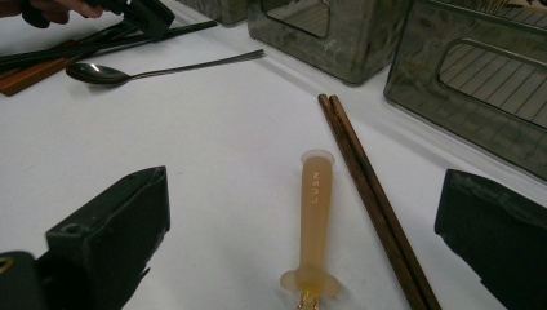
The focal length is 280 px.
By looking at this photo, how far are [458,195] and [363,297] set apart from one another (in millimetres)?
79

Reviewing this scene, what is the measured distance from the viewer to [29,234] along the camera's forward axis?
166 millimetres

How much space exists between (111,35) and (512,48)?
0.375m

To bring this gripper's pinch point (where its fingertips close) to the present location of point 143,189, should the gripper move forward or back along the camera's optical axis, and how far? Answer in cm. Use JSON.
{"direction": "back", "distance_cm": 4.2}

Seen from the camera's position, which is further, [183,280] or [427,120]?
[427,120]

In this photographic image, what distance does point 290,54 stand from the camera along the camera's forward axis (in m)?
0.273

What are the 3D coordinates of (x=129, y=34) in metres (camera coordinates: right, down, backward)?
(-0.173, -0.145, -0.335)

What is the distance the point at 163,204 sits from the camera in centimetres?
8.0

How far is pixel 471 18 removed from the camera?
0.487 feet

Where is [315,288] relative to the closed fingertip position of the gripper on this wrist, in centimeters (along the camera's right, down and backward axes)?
(1.0, 5.4, -1.4)

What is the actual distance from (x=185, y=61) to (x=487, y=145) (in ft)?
0.877

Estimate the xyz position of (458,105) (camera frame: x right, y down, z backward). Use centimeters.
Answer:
(11.8, -3.2, -17.7)

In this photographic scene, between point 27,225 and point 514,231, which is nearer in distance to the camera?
point 514,231

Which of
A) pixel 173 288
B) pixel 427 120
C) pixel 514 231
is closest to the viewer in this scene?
pixel 514 231

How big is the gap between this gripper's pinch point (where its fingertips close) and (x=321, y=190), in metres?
0.047

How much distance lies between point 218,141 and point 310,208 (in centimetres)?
9.1

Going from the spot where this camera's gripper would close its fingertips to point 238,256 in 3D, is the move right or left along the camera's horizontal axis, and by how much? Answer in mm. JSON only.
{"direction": "left", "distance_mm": 27}

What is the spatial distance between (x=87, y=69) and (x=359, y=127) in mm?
246

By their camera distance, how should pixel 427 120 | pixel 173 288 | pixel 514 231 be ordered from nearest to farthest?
pixel 514 231, pixel 173 288, pixel 427 120

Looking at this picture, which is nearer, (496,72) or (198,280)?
(198,280)

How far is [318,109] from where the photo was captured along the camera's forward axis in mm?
221

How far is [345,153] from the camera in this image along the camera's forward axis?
0.611 ft

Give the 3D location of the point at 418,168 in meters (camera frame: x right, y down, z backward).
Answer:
(0.092, 0.009, -0.177)

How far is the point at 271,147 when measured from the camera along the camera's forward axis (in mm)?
198

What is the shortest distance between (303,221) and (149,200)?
0.091 metres

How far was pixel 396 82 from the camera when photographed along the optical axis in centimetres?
20.3

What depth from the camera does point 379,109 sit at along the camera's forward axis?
21.6 centimetres
